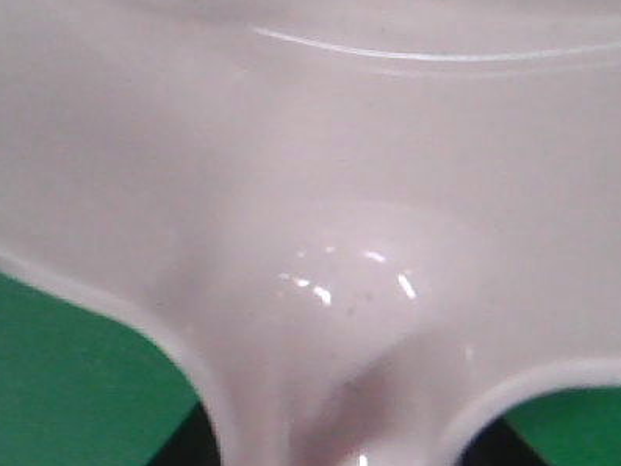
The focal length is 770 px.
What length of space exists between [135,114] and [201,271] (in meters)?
0.027

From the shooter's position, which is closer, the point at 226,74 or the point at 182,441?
the point at 182,441

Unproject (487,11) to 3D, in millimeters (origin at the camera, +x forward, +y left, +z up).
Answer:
(118, -27, 34)

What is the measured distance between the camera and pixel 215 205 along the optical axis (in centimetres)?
11.9

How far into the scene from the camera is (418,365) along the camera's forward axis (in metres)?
0.108

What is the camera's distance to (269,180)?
121 mm

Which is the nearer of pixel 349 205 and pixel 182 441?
pixel 182 441

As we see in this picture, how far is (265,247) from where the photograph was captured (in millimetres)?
117

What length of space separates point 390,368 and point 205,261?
0.104 ft

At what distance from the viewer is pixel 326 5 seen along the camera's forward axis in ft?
0.393

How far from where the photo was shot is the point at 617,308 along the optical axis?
0.116 metres

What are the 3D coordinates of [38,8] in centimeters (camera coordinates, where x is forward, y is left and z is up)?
(11.7, 4.0, 3.3)

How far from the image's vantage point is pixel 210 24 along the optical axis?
126mm

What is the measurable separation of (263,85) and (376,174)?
2.4 cm

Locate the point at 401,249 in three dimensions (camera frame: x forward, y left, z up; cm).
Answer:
(11.7, -1.4, -0.3)

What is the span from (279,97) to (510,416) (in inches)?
3.09

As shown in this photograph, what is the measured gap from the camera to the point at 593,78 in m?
0.118

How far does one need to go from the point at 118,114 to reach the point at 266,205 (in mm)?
27

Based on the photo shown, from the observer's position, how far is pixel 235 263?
0.116m
